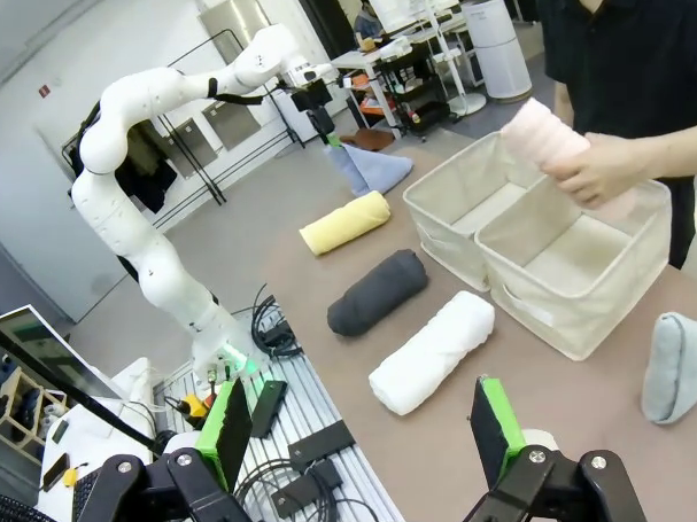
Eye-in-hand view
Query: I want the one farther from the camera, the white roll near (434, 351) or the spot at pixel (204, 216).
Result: the spot at pixel (204, 216)
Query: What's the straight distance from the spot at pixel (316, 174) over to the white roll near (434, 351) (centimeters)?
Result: about 304.6 cm
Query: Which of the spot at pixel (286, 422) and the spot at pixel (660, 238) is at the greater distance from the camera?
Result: the spot at pixel (286, 422)
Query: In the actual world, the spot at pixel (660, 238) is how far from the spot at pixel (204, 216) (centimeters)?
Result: about 394.0 cm
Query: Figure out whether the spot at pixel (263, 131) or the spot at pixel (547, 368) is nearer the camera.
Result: the spot at pixel (547, 368)
